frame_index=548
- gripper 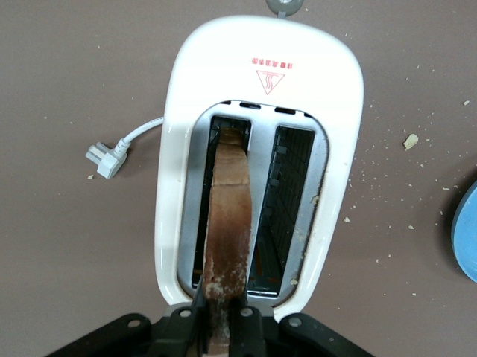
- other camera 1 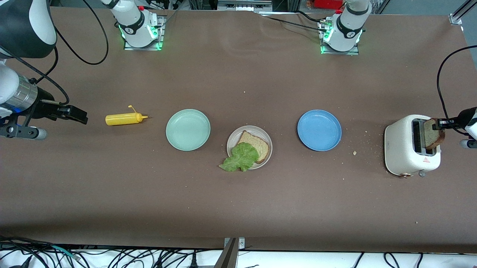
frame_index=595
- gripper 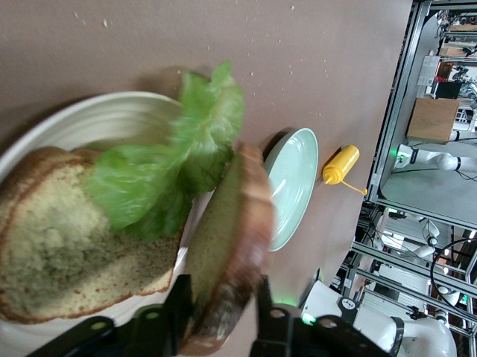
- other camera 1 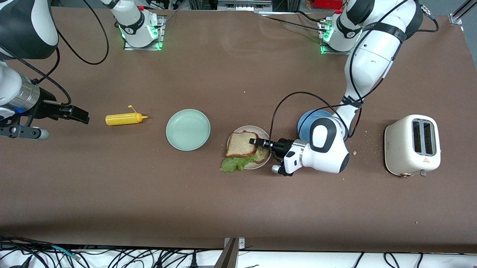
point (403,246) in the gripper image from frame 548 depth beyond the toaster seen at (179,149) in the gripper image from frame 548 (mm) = 212
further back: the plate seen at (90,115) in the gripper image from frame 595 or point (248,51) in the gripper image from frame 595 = point (248,51) in the gripper image from frame 595
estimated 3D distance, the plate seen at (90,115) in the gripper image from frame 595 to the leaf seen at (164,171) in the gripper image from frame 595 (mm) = 58
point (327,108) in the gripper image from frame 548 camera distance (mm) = 177
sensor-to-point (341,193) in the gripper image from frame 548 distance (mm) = 197
